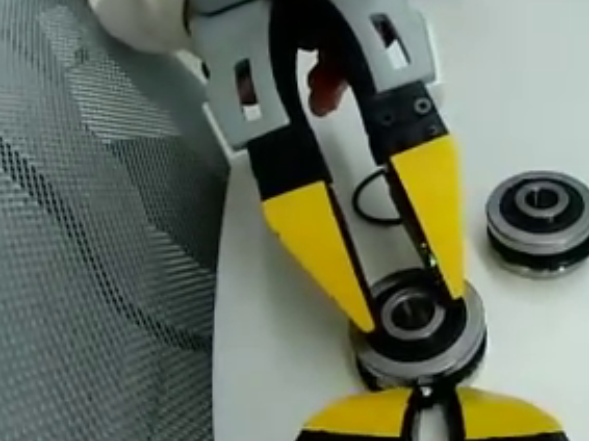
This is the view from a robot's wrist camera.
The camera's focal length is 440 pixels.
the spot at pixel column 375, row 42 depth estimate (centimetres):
13.9
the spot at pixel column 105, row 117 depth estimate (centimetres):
24.6
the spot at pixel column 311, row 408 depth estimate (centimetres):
13.7
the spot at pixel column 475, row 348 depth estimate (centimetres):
11.4
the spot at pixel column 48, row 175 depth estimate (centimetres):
18.8
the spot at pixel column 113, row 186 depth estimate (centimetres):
23.4
